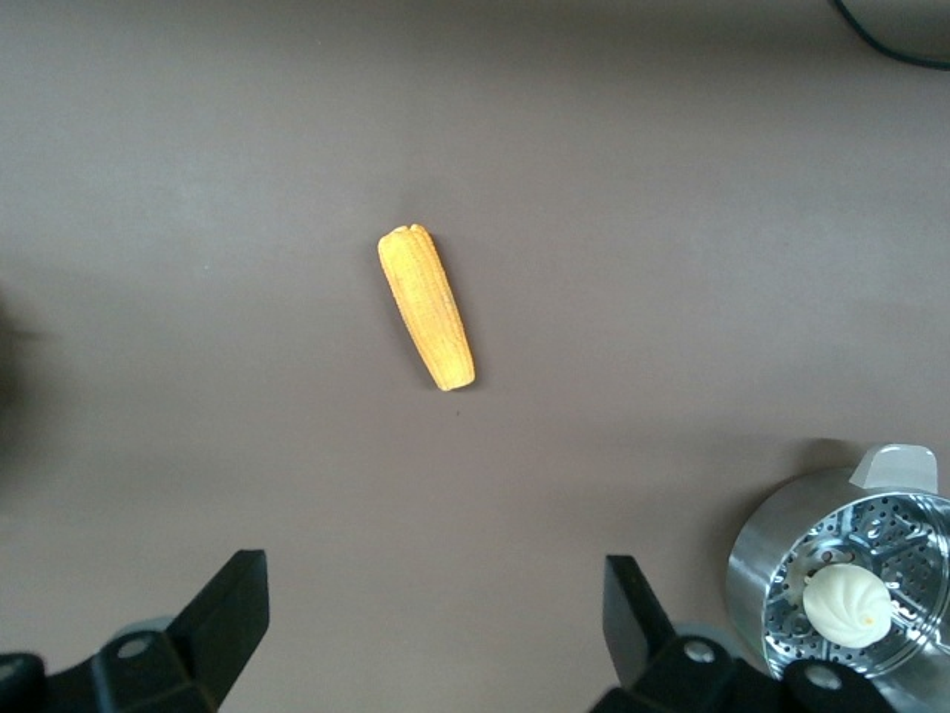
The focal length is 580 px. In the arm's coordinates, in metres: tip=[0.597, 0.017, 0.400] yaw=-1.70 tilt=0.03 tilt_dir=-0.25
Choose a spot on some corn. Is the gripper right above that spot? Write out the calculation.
Corn: pixel (413, 271)
Where the gripper would land: (462, 386)
Error right in the image ~ -0.040 m
Error up in the image ~ 0.109 m
Image right, in the arm's axes = (cos(yaw), sin(yaw)) = (cos(-1.70), sin(-1.70)) = (-0.129, -0.992)
Image up, in the arm's axes = (-sin(yaw), cos(yaw)) = (0.992, -0.129)
Move = error right * image right + error up * image up = -0.040 * (-0.129, -0.992) + 0.109 * (0.992, -0.129) = (0.113, 0.026) m
Goal = tip + move = (0.597, 0.017) + (0.113, 0.026) = (0.710, 0.043) m
Distance to move = sqrt(0.113**2 + 0.026**2) = 0.116 m
Lined up (within 0.02 m)? 0.116 >= 0.02, so no
